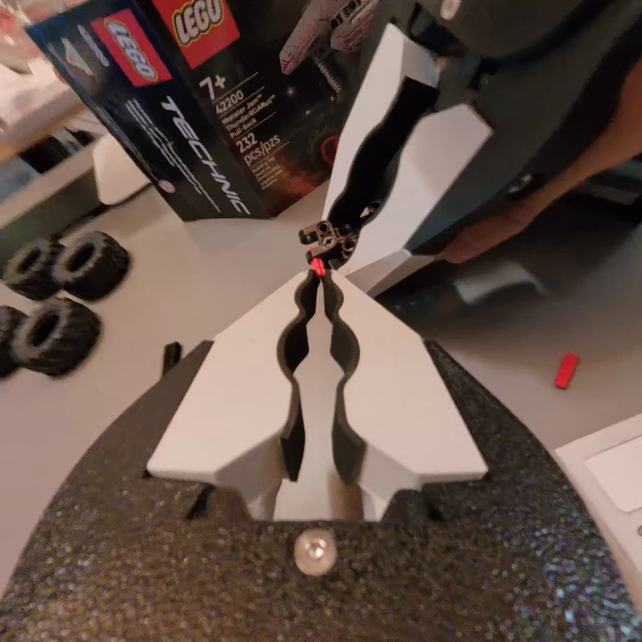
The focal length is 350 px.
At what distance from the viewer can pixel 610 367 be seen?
14.1cm

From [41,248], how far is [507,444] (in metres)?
0.38

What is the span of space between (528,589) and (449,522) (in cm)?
1.3

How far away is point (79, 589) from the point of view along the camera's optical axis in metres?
0.05

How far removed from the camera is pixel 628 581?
10.9 centimetres

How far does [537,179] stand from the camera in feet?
0.28

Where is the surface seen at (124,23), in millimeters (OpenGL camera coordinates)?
(-91, 138, -156)

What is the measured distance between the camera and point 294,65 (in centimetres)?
19.2

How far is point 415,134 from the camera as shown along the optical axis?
0.11m

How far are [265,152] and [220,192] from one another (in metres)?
0.05

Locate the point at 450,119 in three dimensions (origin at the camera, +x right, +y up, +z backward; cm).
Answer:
(3.5, 5.6, -9.5)

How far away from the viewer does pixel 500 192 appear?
0.08 meters

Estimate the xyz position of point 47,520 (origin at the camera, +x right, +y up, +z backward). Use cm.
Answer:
(-4.5, -3.2, -5.8)

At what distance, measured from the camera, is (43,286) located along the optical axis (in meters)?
0.29

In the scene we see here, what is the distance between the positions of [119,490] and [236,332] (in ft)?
0.16

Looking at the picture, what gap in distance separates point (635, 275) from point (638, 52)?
4.81 inches

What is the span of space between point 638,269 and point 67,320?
32.7 cm

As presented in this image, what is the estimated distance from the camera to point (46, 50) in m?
0.19
